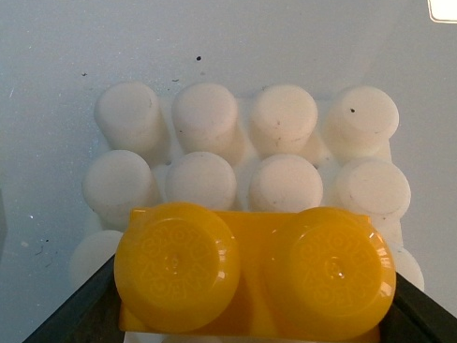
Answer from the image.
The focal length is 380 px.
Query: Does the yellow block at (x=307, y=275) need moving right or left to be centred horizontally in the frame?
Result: Left.
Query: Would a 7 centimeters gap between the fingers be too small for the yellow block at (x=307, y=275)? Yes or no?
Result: No.
